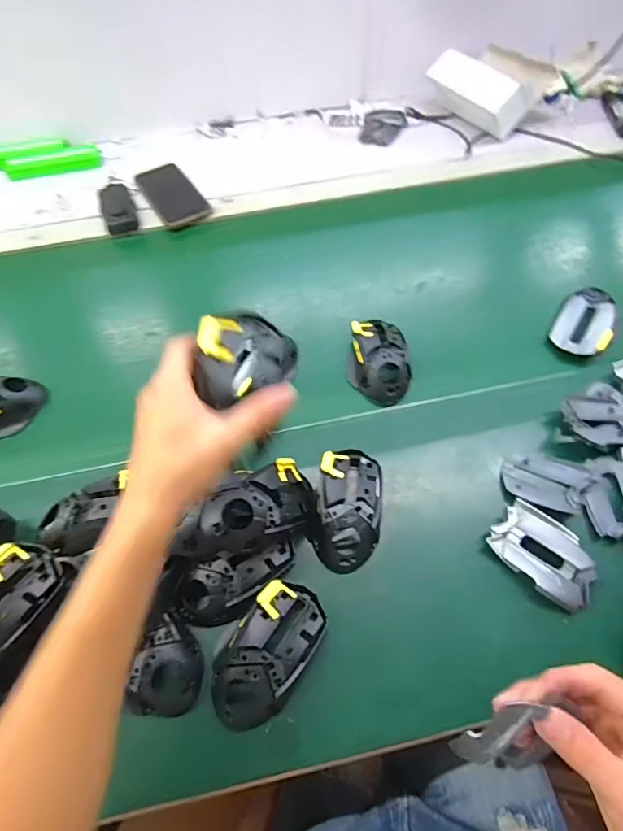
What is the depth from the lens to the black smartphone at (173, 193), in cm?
75.2
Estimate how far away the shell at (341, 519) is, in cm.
45.9
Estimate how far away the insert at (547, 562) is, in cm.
44.0
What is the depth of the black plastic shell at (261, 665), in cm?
39.9
